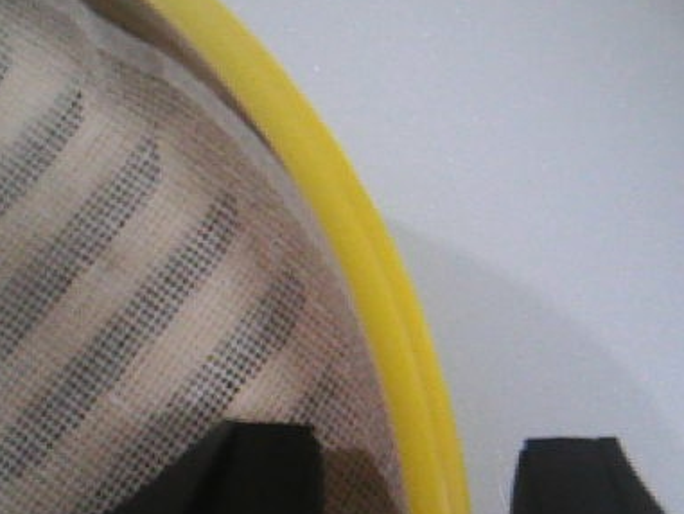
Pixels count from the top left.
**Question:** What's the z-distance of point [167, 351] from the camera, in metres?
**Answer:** 0.160 m

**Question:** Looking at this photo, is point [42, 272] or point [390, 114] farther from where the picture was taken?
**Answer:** point [390, 114]

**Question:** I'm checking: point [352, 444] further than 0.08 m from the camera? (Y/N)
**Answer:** Y

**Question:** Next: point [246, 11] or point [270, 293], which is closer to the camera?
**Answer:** point [270, 293]

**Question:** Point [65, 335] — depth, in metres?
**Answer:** 0.163 m

